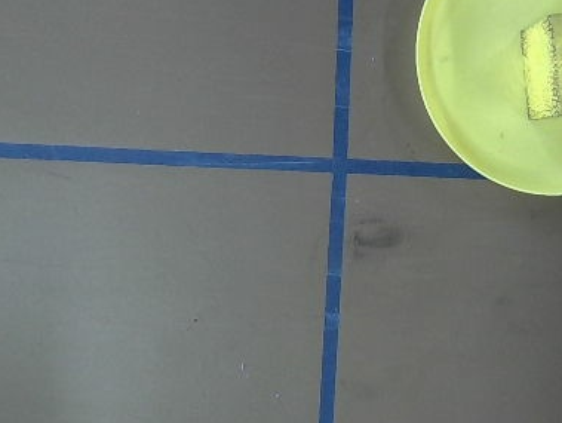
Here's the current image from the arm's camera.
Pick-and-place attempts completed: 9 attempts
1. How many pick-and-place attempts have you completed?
I have completed 9 attempts.
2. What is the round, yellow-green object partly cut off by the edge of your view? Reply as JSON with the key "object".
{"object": "plate"}
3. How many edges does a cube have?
A cube has 12 edges.
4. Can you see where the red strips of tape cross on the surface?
I can see where strips of tape cross, but they are blue, not red.
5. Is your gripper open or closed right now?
I can't tell, because my gripper isn't visible in this view.
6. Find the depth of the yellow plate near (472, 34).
roughly 44.7 centimetres
